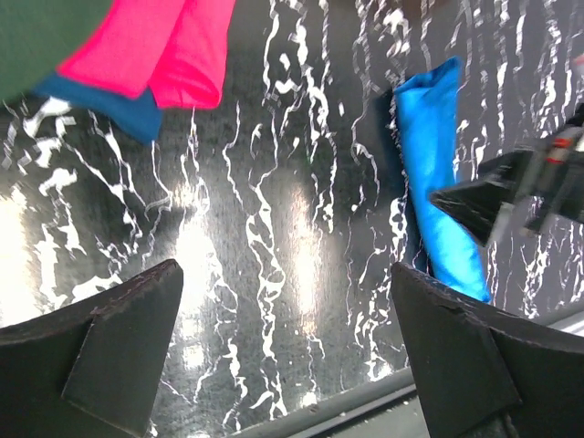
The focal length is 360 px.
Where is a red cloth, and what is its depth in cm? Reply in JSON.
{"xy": [165, 46], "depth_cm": 22.1}
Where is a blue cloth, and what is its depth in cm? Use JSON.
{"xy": [137, 116], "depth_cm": 22.7}
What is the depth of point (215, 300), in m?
0.29
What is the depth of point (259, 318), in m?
0.32
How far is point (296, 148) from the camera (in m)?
0.32
